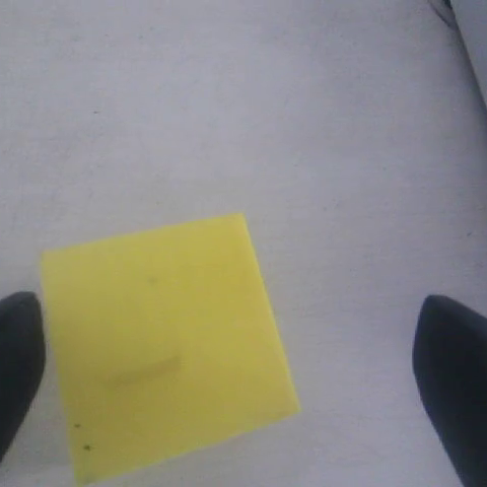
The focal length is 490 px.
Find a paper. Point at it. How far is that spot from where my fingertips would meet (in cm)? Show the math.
Where the fingertips would meet: at (236, 335), depth ≈ 12.1 cm
Paper: at (166, 344), depth ≈ 13.4 cm
Forward = object depth - fingertip depth = 13.4 - 12.1 = 1.3 cm
Right of the fingertips ≈ -1.9 cm
Down from the fingertips ≈ 0.5 cm
Distance = √(forward² + right² + down²) = √(1.3² + (-1.9)² + 0.5²) = 2.4 cm
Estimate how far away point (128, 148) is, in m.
0.22
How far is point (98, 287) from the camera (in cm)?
13.6
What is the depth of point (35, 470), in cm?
17.1
